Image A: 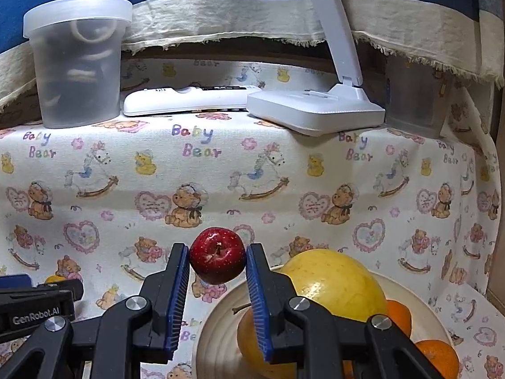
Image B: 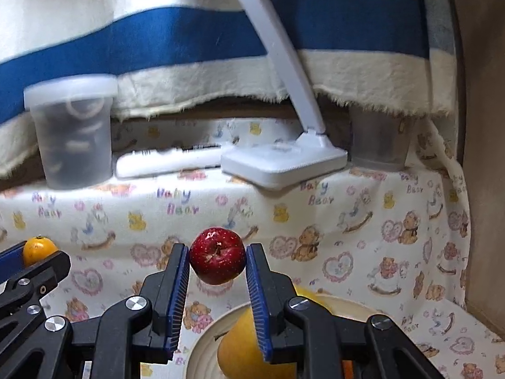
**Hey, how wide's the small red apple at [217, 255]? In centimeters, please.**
2.5 cm.

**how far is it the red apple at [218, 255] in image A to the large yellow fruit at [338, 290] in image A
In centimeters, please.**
6.4 cm.

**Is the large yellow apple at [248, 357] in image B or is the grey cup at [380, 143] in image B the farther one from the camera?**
The grey cup.

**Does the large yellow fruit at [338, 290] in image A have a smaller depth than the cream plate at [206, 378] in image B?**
Yes.

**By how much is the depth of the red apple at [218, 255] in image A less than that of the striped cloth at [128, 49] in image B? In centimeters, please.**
13.3 cm.

